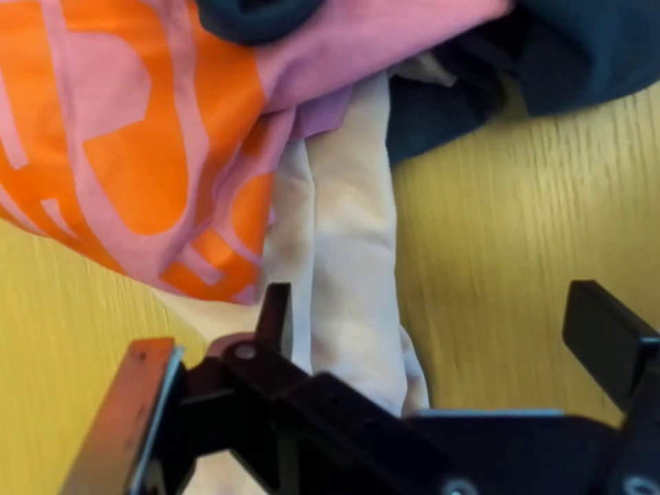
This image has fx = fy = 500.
I'm trying to tell which is farther from the camera, the spot at 220,111 or the spot at 552,155. Reply in plain English. -> Of the spot at 220,111 and the spot at 552,155, the camera is farther from the spot at 552,155.
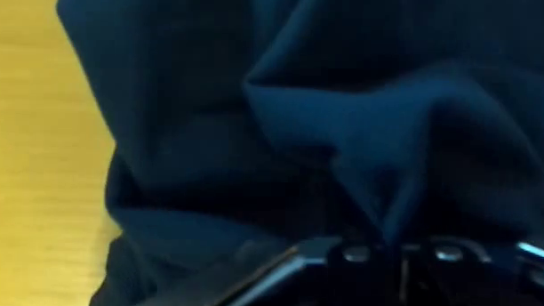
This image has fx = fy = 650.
I'm trying to tell which is farther from the camera, the spot at 273,253 or the spot at 40,1. Reply in plain English. -> Of the spot at 273,253 and the spot at 40,1, the camera is farther from the spot at 40,1.
